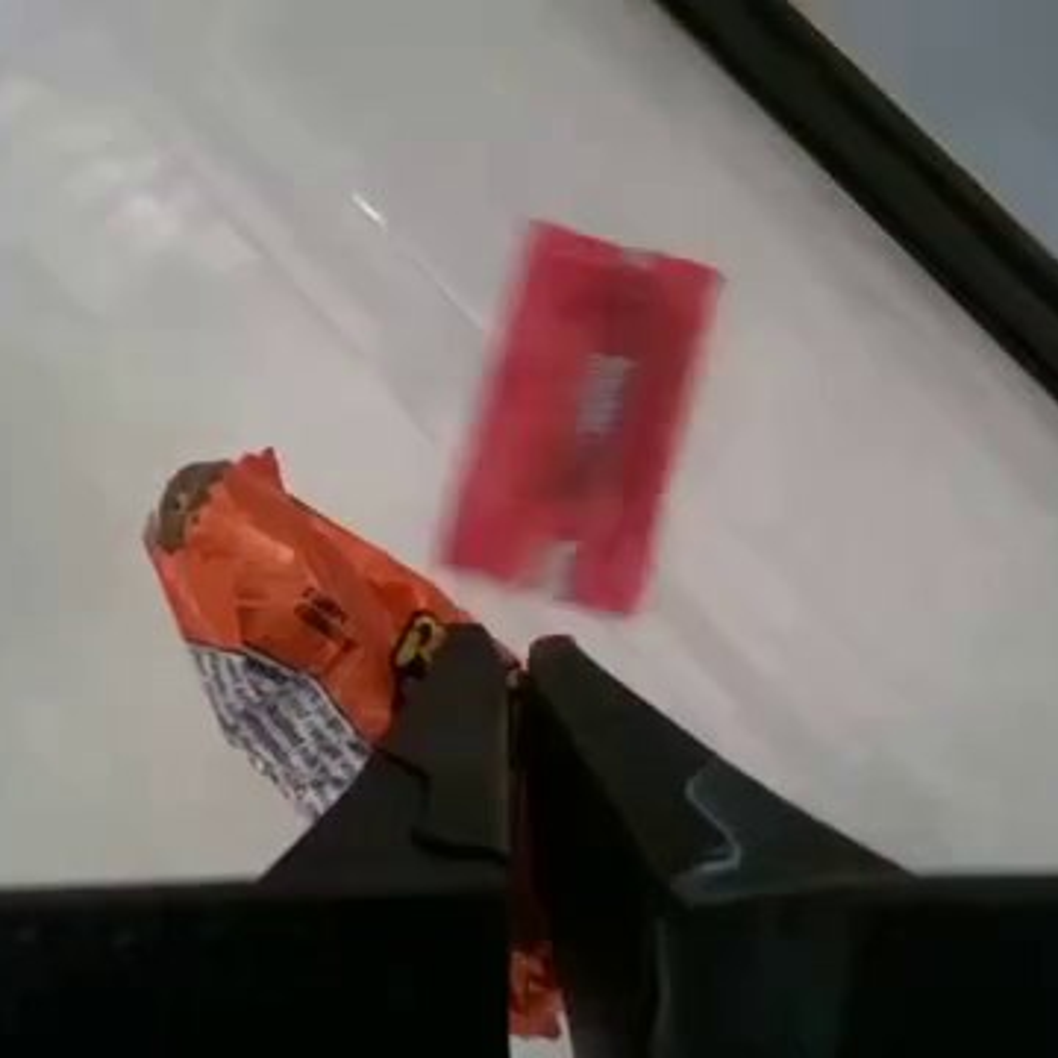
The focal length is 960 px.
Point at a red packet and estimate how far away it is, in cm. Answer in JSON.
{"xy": [595, 371], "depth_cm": 28.3}
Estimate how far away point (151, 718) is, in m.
0.276
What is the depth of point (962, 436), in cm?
28.0
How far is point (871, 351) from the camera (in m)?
0.285
